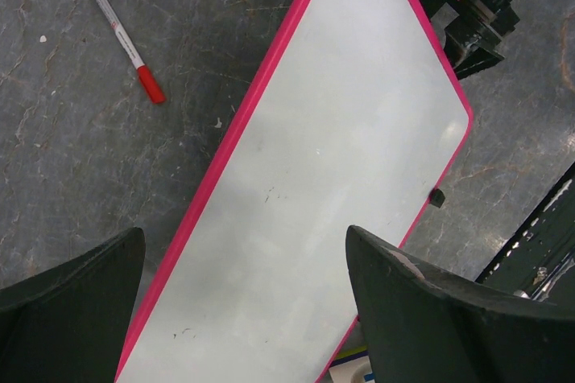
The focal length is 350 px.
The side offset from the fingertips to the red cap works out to 0.09 metres to the left.
